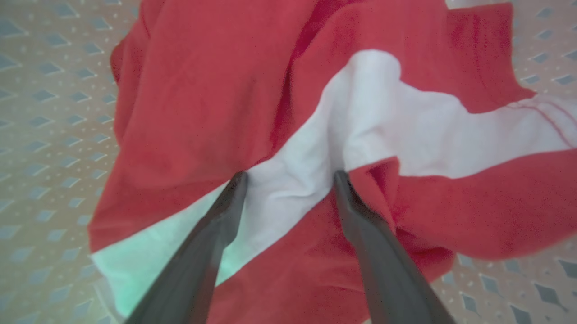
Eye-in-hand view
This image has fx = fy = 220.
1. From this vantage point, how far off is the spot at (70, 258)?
12.9 cm
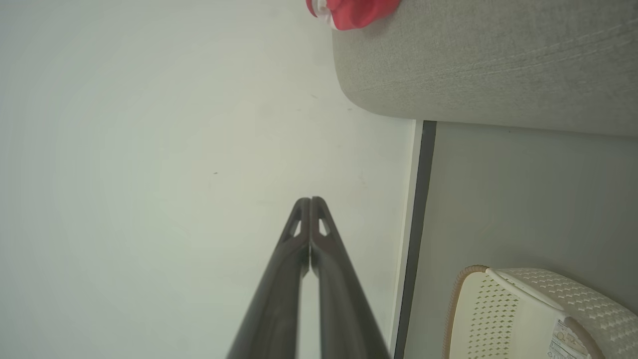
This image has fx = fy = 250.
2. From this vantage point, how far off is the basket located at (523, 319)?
43.7 cm
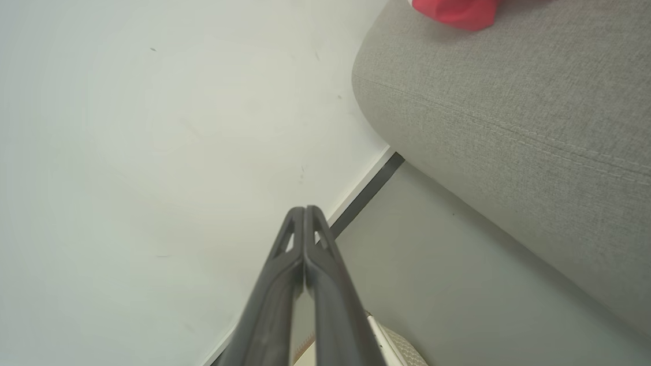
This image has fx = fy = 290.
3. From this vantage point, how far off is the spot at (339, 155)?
68.2 cm
